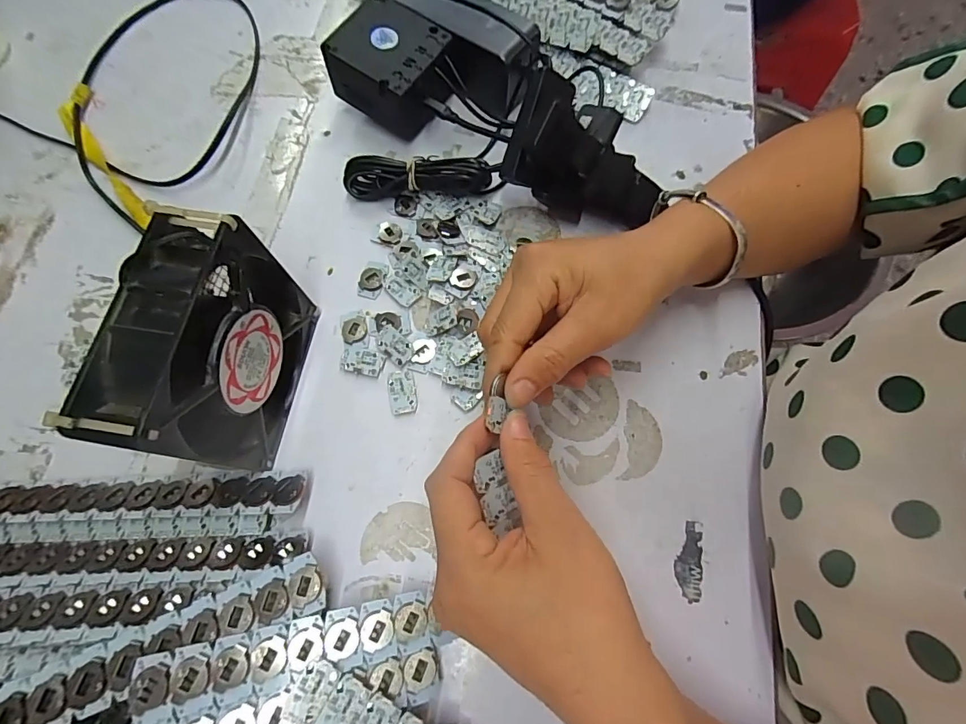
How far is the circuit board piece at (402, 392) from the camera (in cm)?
30.8
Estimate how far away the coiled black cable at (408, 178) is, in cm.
34.7
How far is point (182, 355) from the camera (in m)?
0.237
